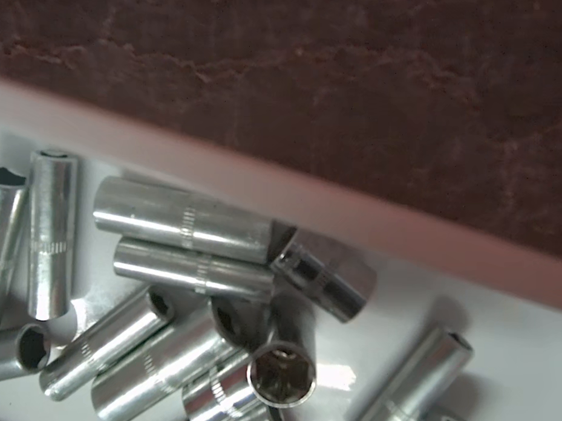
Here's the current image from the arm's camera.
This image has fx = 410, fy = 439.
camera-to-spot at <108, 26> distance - 114 mm.
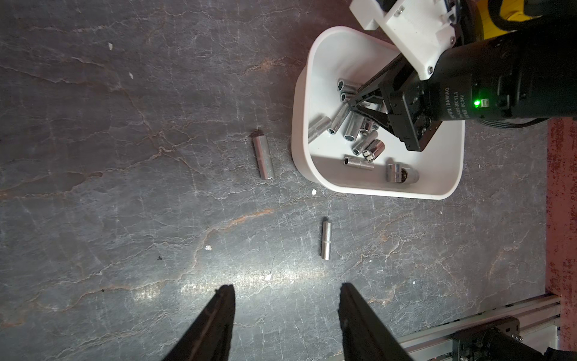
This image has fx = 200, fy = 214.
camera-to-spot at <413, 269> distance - 335 mm.
